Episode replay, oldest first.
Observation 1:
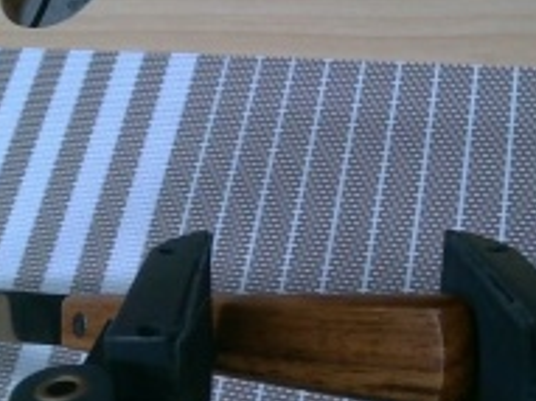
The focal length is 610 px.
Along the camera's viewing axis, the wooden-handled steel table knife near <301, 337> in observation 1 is 9.6 centimetres out.
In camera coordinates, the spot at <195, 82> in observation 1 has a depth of 23.1 centimetres.
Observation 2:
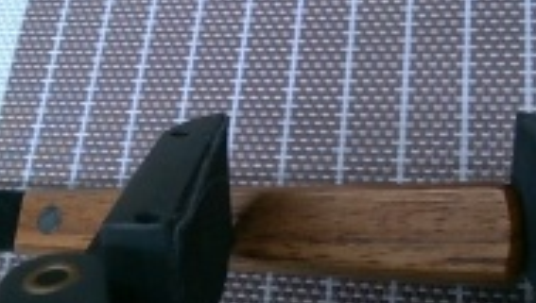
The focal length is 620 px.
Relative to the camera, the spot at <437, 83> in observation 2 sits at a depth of 12.9 centimetres.
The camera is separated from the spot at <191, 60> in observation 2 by 14.8 centimetres.
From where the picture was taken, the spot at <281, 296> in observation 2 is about 12.7 centimetres away.
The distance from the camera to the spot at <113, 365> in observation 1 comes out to 7.2 centimetres.
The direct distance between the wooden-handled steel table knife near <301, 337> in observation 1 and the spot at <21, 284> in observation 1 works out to 14.9 centimetres.
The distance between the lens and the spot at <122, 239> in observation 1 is 21.1 centimetres.
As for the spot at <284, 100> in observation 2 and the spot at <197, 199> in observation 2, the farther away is the spot at <284, 100> in observation 2.
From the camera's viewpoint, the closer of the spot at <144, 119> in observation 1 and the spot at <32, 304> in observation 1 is the spot at <32, 304> in observation 1.
